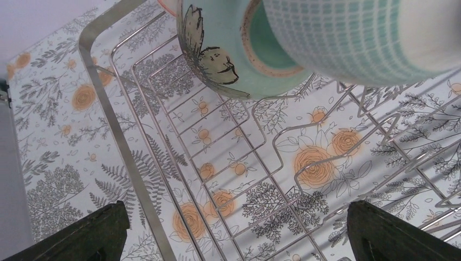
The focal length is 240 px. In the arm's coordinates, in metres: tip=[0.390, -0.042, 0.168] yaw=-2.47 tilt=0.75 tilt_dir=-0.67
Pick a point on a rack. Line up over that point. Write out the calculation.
Rack: pixel (154, 91)
Going straight down, the gripper lands at: (269, 206)
Offset right in the picture ≈ -0.145 m
Offset up in the picture ≈ 0.146 m
Picture right, in the arm's axes = (cos(yaw), sin(yaw)) = (cos(-2.47), sin(-2.47)) = (-0.783, -0.622)
Picture up, in the arm's axes = (-sin(yaw), cos(yaw)) = (0.622, -0.783)
Move = offset right · picture right + offset up · picture up = -0.145 · (-0.783, -0.622) + 0.146 · (0.622, -0.783) = (0.204, -0.024) m
New position = tip + move = (0.390, -0.042) + (0.204, -0.024) = (0.594, -0.066) m
Distance to move = √(0.204² + (-0.024)²) = 0.205 m
Lined up already (within 0.02 m)? 0.205 ≥ 0.02, so no
